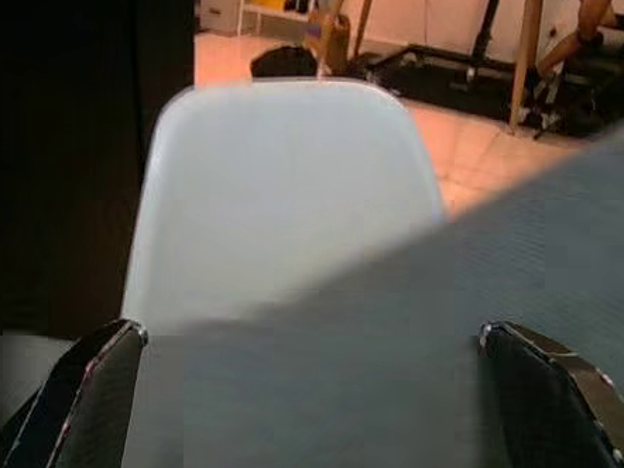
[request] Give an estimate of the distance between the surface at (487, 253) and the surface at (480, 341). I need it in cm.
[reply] roughly 1.9 cm
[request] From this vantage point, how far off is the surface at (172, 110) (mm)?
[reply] roughly 474 mm
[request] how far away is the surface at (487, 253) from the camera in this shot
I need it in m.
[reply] roughly 0.121 m
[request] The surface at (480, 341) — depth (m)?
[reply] roughly 0.116 m
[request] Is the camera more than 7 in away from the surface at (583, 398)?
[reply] no
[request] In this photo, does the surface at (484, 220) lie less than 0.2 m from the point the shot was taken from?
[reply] yes
